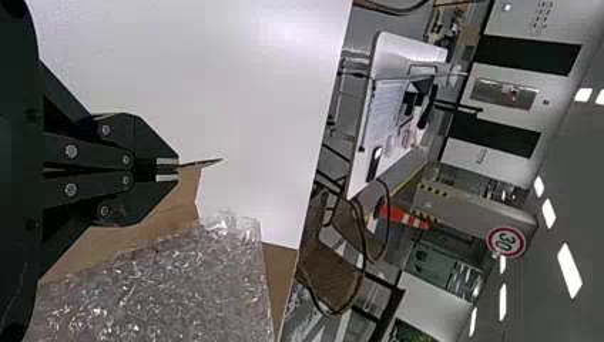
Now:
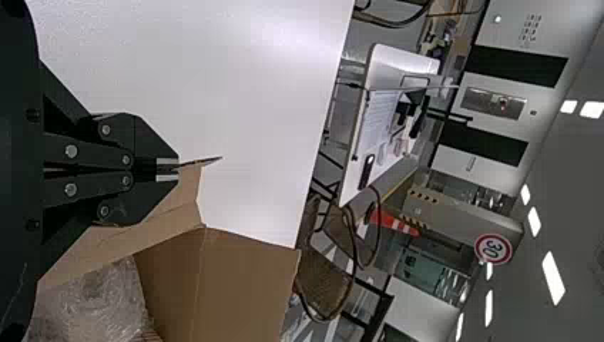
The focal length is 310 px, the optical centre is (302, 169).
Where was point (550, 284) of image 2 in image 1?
[566, 277]
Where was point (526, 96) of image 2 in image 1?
[538, 85]
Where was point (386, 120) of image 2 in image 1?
[393, 111]
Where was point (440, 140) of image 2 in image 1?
[450, 133]
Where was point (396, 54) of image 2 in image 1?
[402, 43]
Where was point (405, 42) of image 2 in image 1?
[411, 32]
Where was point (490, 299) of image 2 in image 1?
[504, 293]
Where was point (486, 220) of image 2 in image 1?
[498, 213]
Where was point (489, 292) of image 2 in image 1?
[503, 286]
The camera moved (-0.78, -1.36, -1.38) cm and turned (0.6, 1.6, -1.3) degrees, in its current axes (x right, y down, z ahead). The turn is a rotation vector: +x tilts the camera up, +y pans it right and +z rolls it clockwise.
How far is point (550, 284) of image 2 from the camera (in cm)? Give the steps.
Same point in image 1: (566, 277)
Lens distortion: small
Corrected for the turn = (566, 277) rotated by (-0.6, -1.6, 1.3) degrees = (550, 284)
Shift in x = 550 − 550 = 0 px, too small to triangulate
Depth by eye ≈ 441.2 cm
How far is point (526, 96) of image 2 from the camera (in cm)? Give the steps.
Same point in image 1: (538, 85)
Lens distortion: small
Corrected for the turn = (538, 85) rotated by (-0.6, -1.6, 1.3) degrees = (526, 95)
Shift in y = 95 − 96 = -1 px, too small to triangulate
Depth by eye ≈ 832.9 cm
